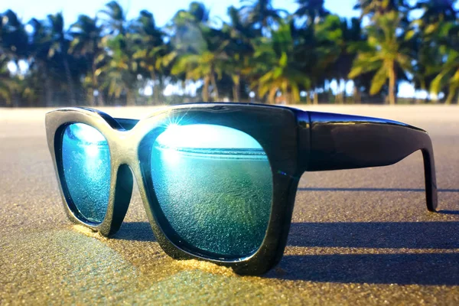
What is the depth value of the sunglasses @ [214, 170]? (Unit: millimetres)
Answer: 280 mm
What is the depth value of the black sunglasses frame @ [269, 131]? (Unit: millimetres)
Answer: 234 mm
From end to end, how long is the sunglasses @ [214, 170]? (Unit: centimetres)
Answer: 16.6 cm
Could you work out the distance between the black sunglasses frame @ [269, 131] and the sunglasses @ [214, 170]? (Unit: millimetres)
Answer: 54 mm
